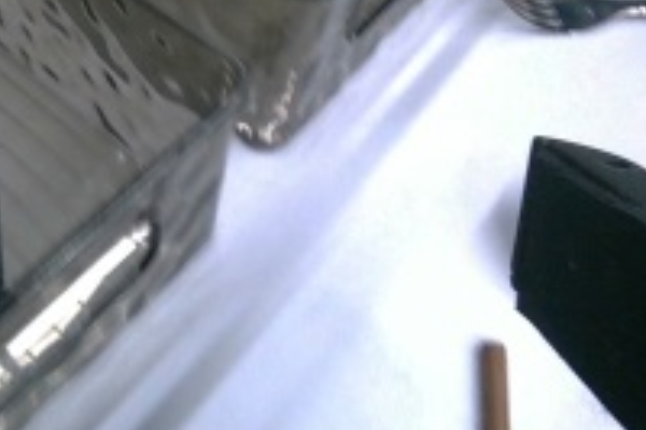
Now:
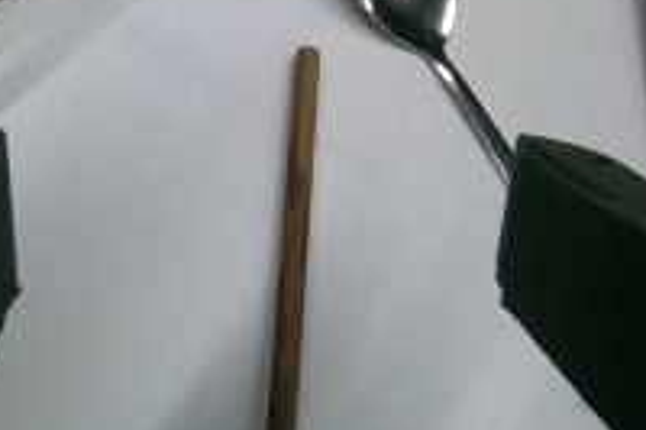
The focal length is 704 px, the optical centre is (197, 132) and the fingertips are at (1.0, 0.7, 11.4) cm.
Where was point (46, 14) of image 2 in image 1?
[233, 282]
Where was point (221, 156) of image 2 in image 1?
out of view
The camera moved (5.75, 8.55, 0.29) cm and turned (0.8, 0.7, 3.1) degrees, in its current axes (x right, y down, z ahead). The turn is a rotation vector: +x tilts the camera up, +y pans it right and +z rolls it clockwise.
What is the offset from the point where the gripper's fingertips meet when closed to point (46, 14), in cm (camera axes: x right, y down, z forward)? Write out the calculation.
In image 1: (233, 282)
Lens distortion: small
With the camera's turn undone = (233, 282) rotated by (-0.8, -0.7, -3.1) degrees = (233, 290)
Disparity in y = 290 - 14 = 276 px
Pixels from centre = 290 - 132 = 158 px
Depth = (focal length * move down - pixels from centre * move ahead) / disparity = (704 * 8.55 - 158 * 0.29) / 276 = (6019.2 - 45.82) / 276 = 5973.38 / 276 = 21.6 cm
Right of the camera = (x - centre x) * depth / focal length = (46 - 197) * 21.6 / 704 = -4.6 cm
Down from the camera = (y - centre y) * depth / focal length = (14 - 132) * 21.6 / 704 = -3.6 cm
From the fingertips = (right, down, depth) - fingertips = (-4.6, -3.6, 21.6) - (1.0, 0.7, 11.4) = (-5.6, -4.3, 10.2) cm
Would closing now pinch that exact spot? no
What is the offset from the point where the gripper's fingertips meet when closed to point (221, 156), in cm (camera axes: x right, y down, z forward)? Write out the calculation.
In image 1: out of view, so can't triangulate
Estimated depth ~ 18.9 cm
Right of the camera = (x - centre x) * depth / focal length = (221 - 197) * 18.9 / 704 = 0.6 cm
Down from the camera = (y - centre y) * depth / focal length = (156 - 132) * 18.9 / 704 = 0.6 cm
From the fingertips = (right, down, depth) - fingertips = (0.6, 0.6, 18.9) - (1.0, 0.7, 11.4) = (-0.4, -0.1, 7.5) cm
Would closing now pinch that exact spot? no
